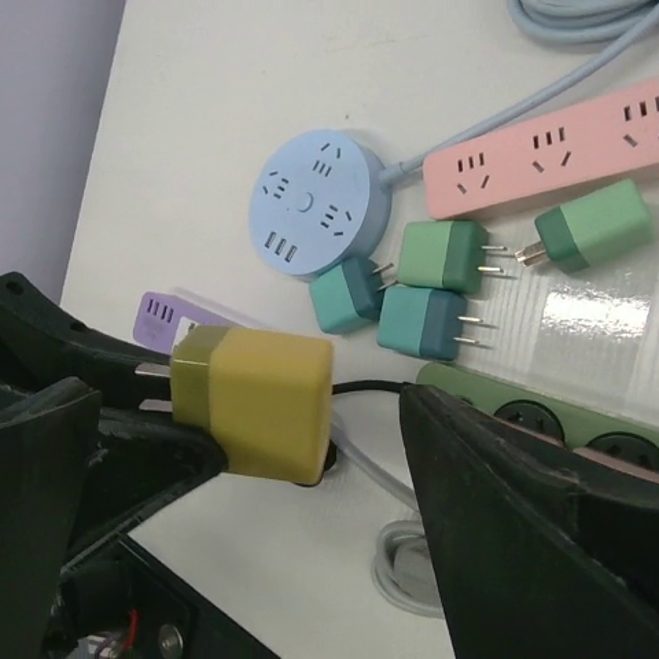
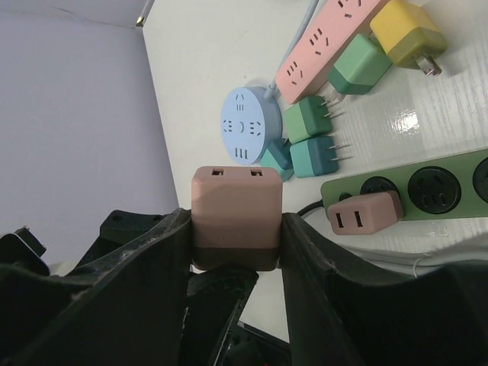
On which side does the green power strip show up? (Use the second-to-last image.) right
